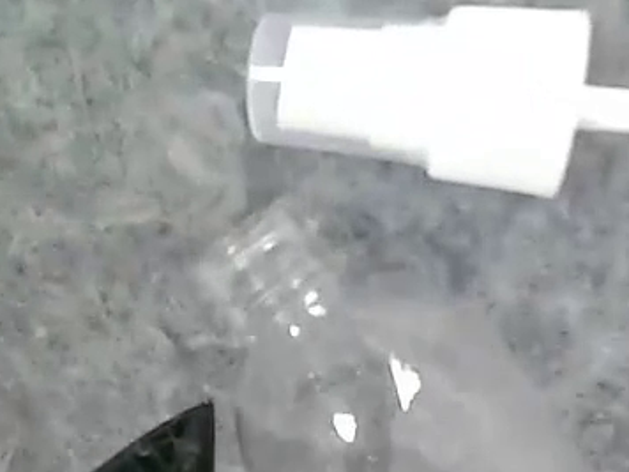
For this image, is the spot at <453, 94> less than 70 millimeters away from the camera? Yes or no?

no

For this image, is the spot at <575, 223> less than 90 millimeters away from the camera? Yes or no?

no

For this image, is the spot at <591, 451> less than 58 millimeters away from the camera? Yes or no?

no

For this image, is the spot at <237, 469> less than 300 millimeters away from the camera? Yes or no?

yes

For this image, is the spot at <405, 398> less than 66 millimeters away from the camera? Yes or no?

no

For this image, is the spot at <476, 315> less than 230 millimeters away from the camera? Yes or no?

yes

